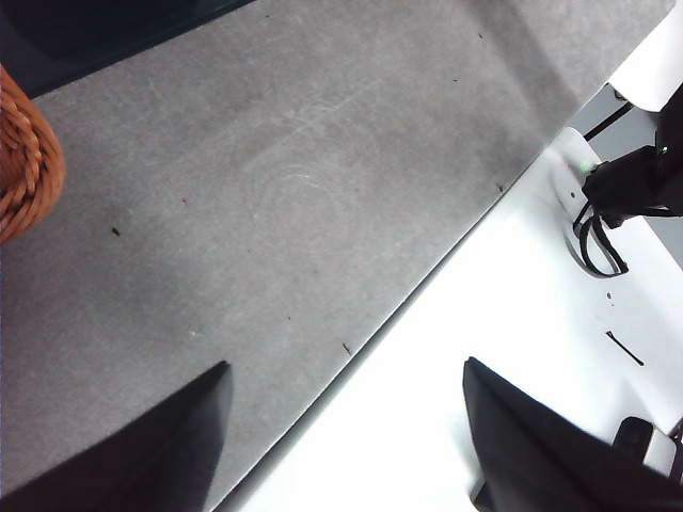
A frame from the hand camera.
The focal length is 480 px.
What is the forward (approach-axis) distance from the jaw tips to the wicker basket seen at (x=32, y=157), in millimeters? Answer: 104 mm
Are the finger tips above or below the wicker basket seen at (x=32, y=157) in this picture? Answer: Below
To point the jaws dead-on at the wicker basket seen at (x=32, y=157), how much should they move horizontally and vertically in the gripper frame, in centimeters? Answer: Left 13.6 cm, up 3.8 cm
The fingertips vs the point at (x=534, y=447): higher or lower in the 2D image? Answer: Higher
